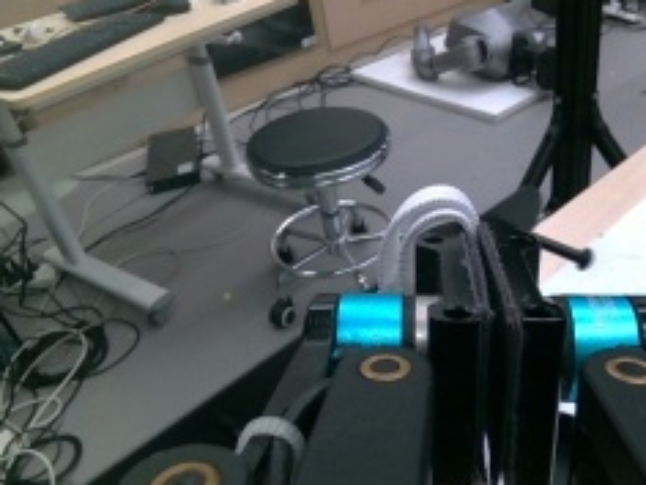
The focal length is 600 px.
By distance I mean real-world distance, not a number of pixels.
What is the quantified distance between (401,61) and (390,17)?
328mm

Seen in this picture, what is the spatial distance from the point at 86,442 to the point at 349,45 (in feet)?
7.26

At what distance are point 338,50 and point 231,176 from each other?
3.660ft

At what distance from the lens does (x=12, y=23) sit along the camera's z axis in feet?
6.86

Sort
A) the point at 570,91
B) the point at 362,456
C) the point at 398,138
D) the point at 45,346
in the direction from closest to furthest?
the point at 362,456
the point at 570,91
the point at 45,346
the point at 398,138

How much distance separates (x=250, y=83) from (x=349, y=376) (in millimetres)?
2736

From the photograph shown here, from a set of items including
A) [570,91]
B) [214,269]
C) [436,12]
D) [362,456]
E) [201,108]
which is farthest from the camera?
[436,12]

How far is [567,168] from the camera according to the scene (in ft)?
4.96

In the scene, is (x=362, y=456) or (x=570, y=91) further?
(x=570, y=91)

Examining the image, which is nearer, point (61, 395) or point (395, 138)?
point (61, 395)

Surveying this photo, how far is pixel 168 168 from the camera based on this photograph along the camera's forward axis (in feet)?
7.35

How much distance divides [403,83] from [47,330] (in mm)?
1716

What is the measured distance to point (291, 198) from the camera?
6.663ft

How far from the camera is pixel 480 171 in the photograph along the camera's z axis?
1969 millimetres

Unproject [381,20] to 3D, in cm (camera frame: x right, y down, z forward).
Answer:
(30.4, -112.2, 300.1)

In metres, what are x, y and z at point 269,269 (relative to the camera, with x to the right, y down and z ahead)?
(-0.142, 0.077, 1.715)

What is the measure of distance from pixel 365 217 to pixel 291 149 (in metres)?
0.52

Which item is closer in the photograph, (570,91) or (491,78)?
(570,91)

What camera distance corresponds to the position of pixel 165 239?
1.95 m

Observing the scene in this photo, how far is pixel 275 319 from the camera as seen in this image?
4.957 feet

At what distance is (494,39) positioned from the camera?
231.5 centimetres

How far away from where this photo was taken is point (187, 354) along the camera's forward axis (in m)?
1.50

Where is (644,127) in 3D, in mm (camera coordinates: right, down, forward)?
(1198, -432, 2067)
